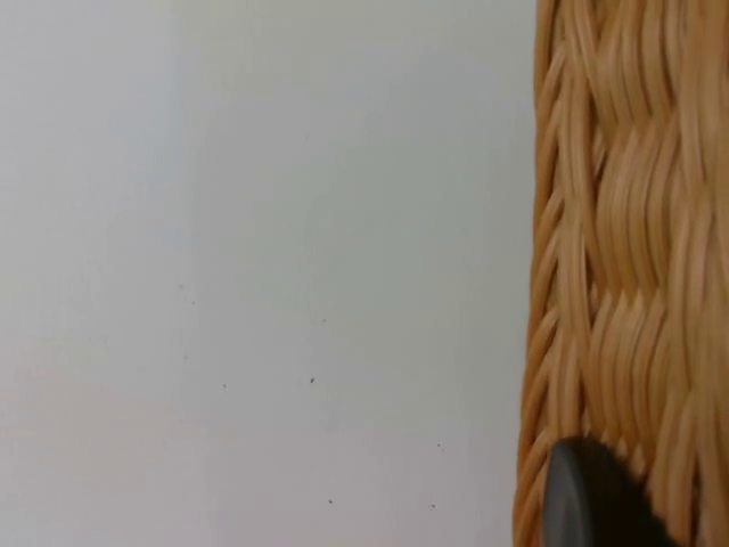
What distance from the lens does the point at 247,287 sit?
0.17 meters

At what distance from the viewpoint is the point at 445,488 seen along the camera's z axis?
7.04 inches

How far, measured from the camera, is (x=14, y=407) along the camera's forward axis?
14.8 cm

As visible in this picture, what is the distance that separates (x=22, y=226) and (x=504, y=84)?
4.78 inches

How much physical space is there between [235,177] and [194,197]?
0.036 ft

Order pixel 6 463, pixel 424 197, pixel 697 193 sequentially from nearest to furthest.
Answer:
pixel 697 193 → pixel 6 463 → pixel 424 197

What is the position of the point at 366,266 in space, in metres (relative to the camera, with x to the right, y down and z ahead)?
(-0.001, -0.005, 0.176)

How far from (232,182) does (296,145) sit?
19 mm

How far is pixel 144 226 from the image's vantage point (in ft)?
0.52

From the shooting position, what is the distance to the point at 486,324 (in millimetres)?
182

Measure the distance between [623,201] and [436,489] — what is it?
10.2 centimetres

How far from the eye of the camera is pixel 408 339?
0.583 feet

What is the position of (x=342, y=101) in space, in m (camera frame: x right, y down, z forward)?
(-0.007, -0.046, 0.176)

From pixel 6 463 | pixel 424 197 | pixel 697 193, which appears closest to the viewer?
pixel 697 193

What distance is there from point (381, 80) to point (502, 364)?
8.0 cm

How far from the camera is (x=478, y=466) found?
182mm

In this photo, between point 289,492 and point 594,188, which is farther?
point 289,492

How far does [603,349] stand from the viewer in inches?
4.18

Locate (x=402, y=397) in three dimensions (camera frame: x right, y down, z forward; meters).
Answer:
(0.009, 0.028, 0.177)

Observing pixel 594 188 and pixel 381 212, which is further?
pixel 381 212

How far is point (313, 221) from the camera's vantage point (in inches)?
6.77
